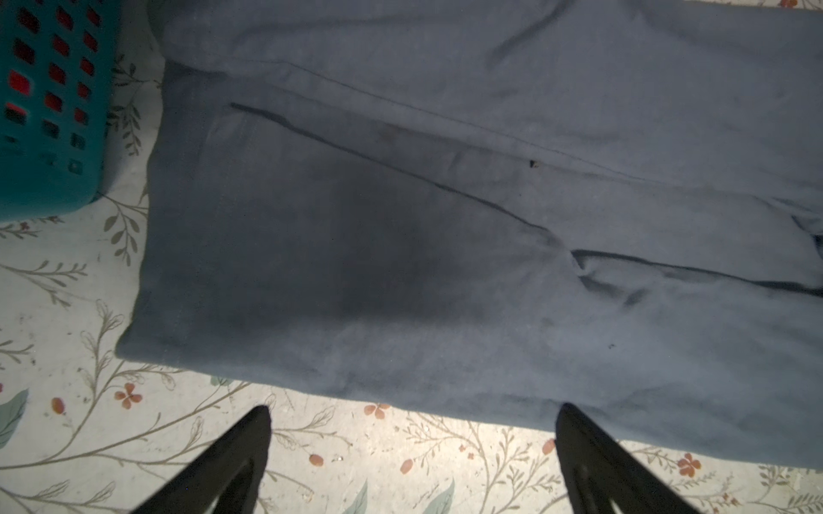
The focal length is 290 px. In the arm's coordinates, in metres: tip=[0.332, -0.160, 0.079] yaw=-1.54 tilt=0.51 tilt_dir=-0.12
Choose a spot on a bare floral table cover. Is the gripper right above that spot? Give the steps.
Bare floral table cover: at (107, 422)
Going straight down, the gripper lands at: (398, 361)
Error right in the picture ≈ -0.152 m
Error up in the picture ≈ -0.027 m
Picture right, in the arm's axes = (cos(yaw), sin(yaw)) = (cos(-1.54), sin(-1.54)) = (0.031, -1.000)
Picture up, in the arm's axes = (-sin(yaw), cos(yaw)) = (1.000, 0.031)
Move = error right × picture right + error up × picture up = -0.152 × (0.031, -1.000) + (-0.027) × (1.000, 0.031) = (-0.032, 0.151) m
Target = tip + move = (0.332, -0.160) + (-0.032, 0.151) = (0.300, -0.009) m
Distance to move = √((-0.032)² + 0.151²) = 0.154 m
Lined up (within 0.02 m)? 0.154 ≥ 0.02, so no
